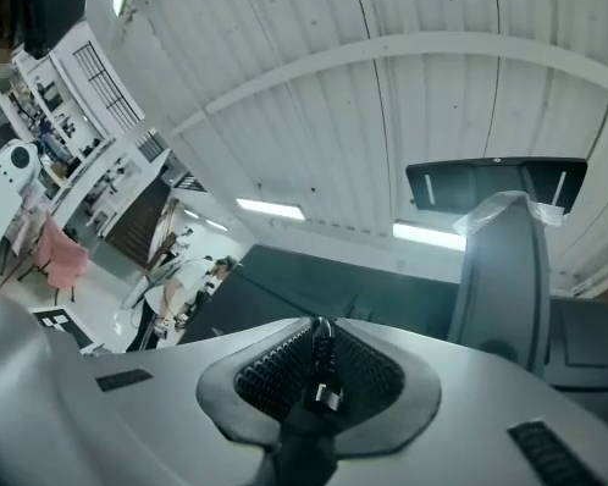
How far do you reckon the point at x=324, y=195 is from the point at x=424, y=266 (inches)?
About 66.1 inches.
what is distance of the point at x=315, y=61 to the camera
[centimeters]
About 82.1 centimeters.
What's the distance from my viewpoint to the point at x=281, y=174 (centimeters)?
About 227.0 centimeters.
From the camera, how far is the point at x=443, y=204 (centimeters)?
About 26.7 centimeters.
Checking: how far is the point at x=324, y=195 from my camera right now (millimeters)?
About 2226 millimeters.
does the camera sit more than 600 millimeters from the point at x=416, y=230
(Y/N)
Y.
